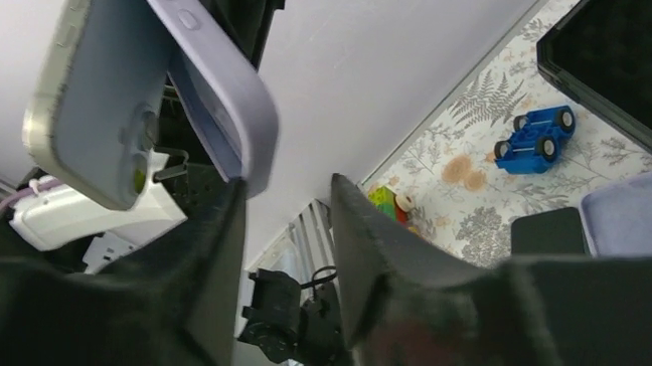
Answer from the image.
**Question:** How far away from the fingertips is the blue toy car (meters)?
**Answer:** 0.393 m

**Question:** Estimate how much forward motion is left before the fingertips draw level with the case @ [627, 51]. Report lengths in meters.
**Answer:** 0.158 m

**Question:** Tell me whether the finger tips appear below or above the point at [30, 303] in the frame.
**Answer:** Above

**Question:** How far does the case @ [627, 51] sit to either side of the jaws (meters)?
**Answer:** Right by 0.240 m

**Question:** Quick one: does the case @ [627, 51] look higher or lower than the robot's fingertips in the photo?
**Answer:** Higher

